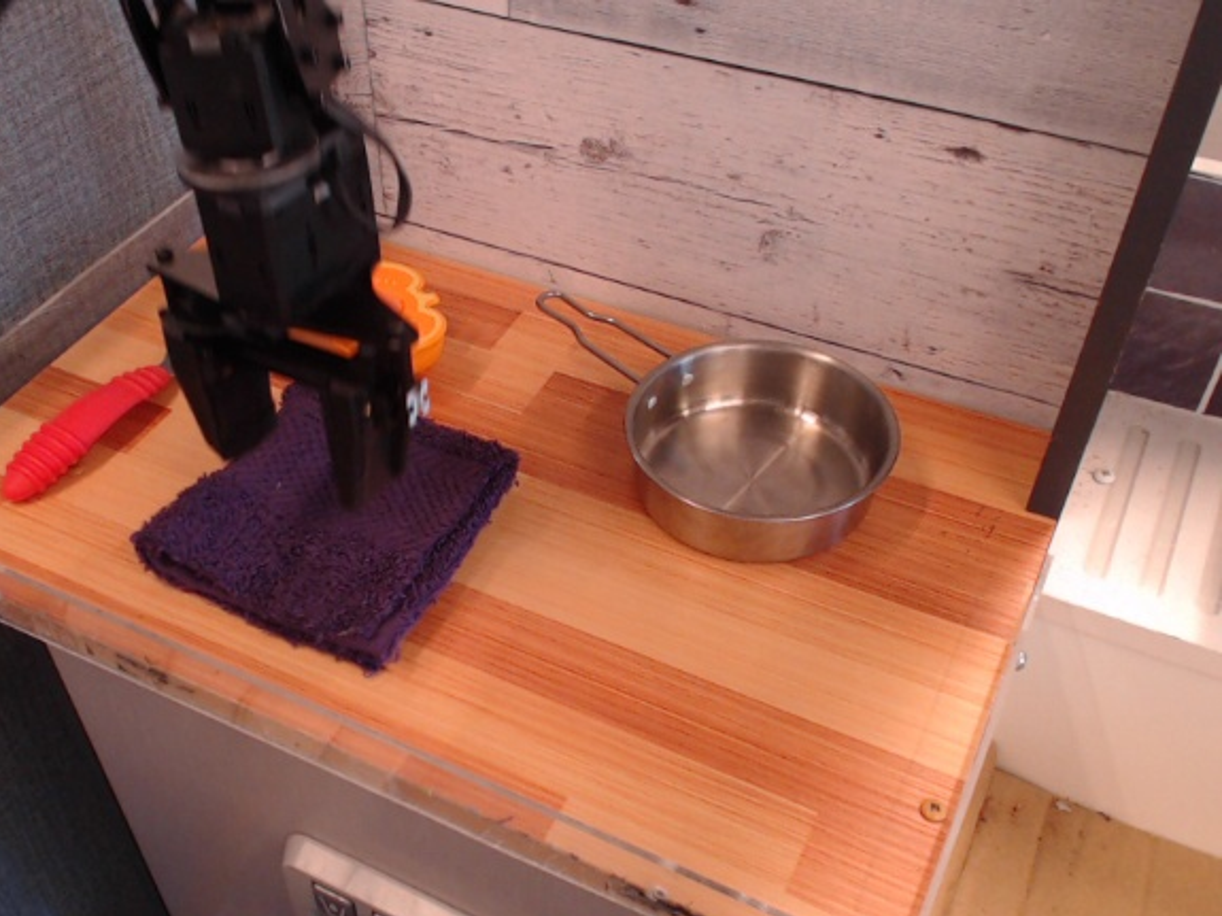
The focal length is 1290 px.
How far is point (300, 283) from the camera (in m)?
0.376
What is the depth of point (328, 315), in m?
0.377
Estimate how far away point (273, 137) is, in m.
0.345
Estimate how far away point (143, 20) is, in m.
0.335
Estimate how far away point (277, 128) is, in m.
0.344
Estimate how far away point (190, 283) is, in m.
0.396
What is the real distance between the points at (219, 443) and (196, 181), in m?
0.104
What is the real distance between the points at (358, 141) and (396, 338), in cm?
6.2
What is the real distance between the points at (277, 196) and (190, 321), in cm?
6.8
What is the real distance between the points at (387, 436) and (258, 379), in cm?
5.5
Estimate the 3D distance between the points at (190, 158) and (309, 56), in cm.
4.3
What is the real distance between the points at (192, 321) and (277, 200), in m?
0.067
